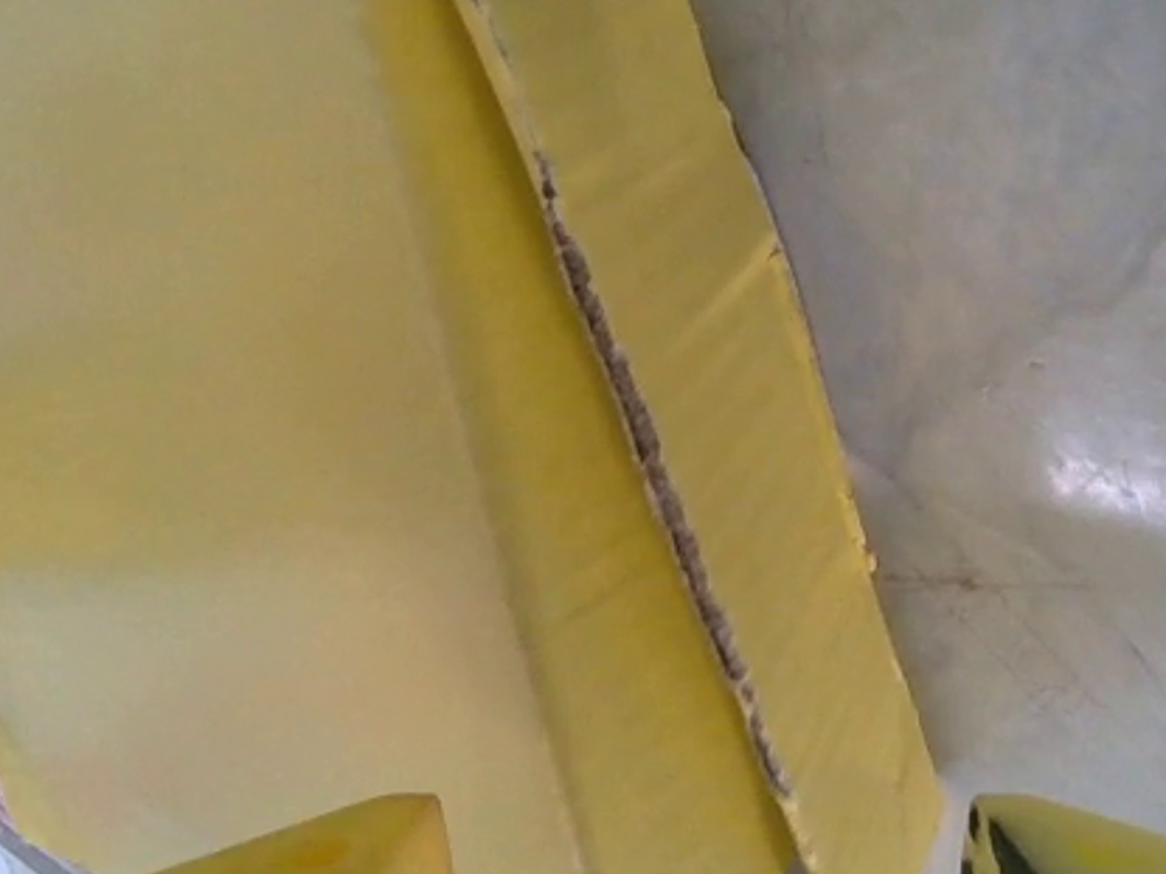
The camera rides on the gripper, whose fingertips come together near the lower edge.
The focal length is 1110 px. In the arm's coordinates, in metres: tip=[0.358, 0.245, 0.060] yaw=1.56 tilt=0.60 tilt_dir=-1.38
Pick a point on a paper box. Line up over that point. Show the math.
Paper box: pixel (296, 279)
Where the gripper would land: (935, 552)
Offset right in the picture ~ -0.056 m
Offset up in the picture ~ 0.034 m
Picture right, in the arm's axes = (cos(yaw), sin(yaw)) = (cos(1.56), sin(1.56)) = (0.011, 1.000)
Picture up, in the arm's axes = (-sin(yaw), cos(yaw)) = (-1.000, 0.011)
Move = offset right * picture right + offset up * picture up = -0.056 * (0.011, 1.000) + 0.034 * (-1.000, 0.011) = (-0.035, -0.056) m
New position = tip + move = (0.358, 0.245) + (-0.035, -0.056) = (0.323, 0.189) m
Distance to move = sqrt((-0.035)**2 + (-0.056)**2) = 0.066 m
Lined up already (within 0.02 m)? 0.066 >= 0.02, so no
